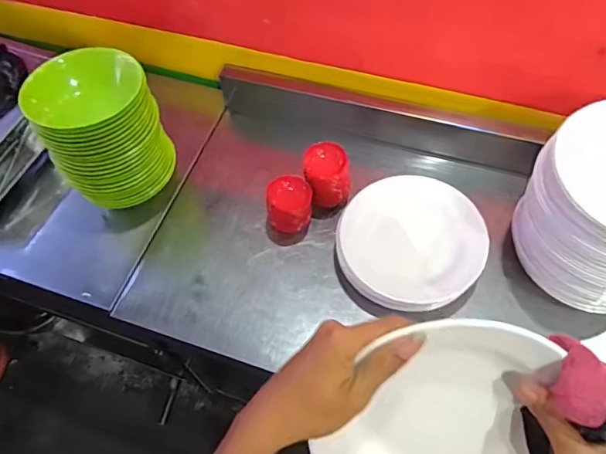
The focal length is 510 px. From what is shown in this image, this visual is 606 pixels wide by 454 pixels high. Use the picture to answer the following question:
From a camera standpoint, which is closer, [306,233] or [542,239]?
[542,239]

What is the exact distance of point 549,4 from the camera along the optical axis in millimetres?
766

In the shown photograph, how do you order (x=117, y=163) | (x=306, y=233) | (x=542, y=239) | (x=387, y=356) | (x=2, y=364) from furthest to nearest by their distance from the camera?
(x=2, y=364), (x=306, y=233), (x=117, y=163), (x=542, y=239), (x=387, y=356)

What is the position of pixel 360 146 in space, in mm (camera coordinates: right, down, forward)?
(100, -140, 883)

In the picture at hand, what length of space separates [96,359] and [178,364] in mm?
425

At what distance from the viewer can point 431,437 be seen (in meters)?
0.443

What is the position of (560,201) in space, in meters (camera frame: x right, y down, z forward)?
(0.339, -0.033, 0.669)

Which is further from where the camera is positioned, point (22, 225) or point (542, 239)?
point (22, 225)

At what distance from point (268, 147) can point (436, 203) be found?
29.8cm

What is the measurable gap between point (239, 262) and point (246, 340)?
5.39 inches

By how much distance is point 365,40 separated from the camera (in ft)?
2.900

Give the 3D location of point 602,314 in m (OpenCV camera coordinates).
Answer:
(0.477, 0.140, 0.809)

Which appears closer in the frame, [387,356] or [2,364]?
[387,356]

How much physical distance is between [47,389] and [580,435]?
177.3 cm

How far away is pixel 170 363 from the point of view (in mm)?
1423

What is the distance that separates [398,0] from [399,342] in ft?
2.164

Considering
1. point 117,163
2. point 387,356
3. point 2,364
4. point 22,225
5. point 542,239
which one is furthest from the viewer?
point 2,364

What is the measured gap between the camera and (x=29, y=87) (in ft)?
2.469

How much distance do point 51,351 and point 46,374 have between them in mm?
101

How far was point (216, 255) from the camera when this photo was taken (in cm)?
86.6

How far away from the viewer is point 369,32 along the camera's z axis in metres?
0.871

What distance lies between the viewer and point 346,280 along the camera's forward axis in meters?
0.820

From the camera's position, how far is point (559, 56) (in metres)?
0.796
